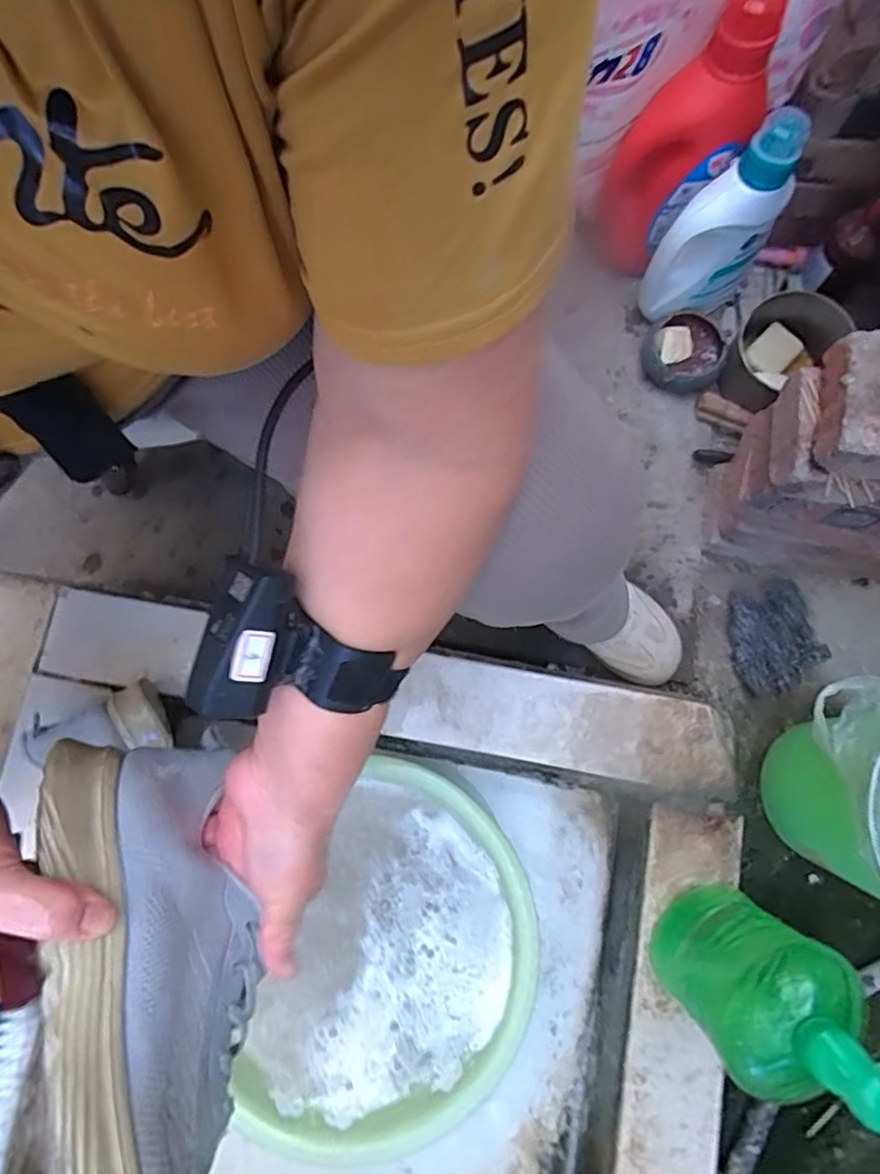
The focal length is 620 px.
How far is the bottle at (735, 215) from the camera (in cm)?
72.9
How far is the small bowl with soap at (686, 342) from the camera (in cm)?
81.9
